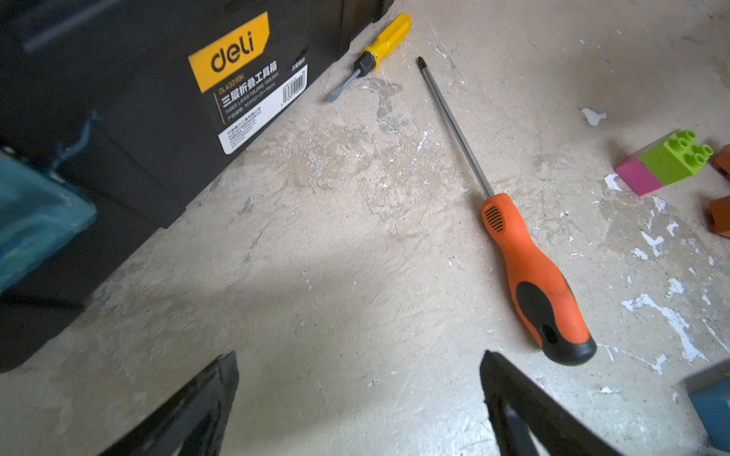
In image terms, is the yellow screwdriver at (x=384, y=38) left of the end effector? No.
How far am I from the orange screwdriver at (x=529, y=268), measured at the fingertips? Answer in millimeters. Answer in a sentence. From the fingertips, the distance to the orange screwdriver at (x=529, y=268) comes to 132 mm.
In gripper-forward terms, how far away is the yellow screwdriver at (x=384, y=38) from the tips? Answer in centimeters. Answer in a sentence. Projected onto the approach axis, the distance from the fingertips to the yellow screwdriver at (x=384, y=38) comes to 21.3 cm.
